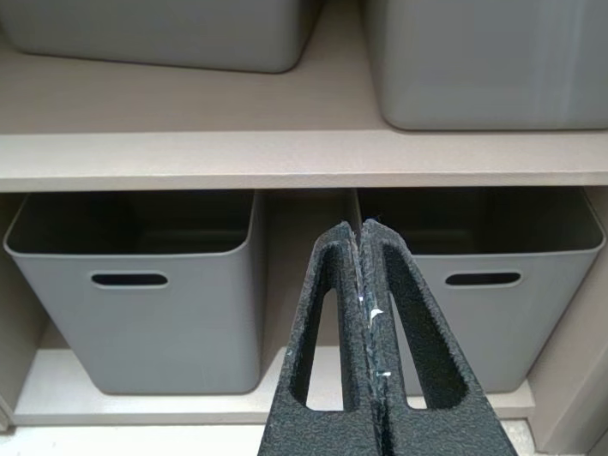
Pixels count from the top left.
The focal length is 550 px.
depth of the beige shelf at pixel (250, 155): 501 millimeters.
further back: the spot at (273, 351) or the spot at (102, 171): The spot at (273, 351).
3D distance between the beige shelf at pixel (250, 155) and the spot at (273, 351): 362 millimeters.
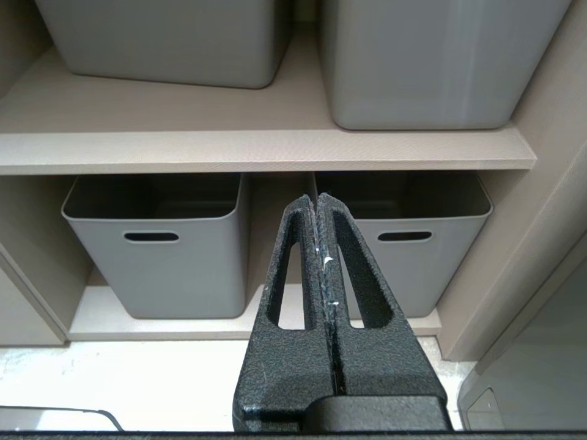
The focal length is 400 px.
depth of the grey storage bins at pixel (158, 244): 589 millimeters.
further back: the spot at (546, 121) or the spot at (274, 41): The spot at (274, 41).
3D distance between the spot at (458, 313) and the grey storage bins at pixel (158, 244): 538 millimeters.
